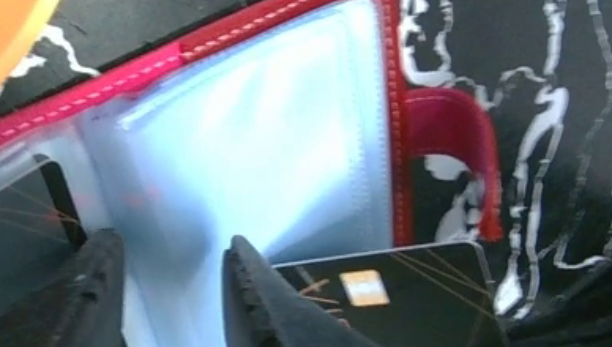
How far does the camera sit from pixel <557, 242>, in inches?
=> 11.4 in
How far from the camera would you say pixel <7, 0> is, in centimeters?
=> 7.7 cm
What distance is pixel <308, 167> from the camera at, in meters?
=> 0.162 m
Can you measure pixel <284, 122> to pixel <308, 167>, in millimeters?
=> 15 mm
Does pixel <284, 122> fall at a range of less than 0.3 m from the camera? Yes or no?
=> yes
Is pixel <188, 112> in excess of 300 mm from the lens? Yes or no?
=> no
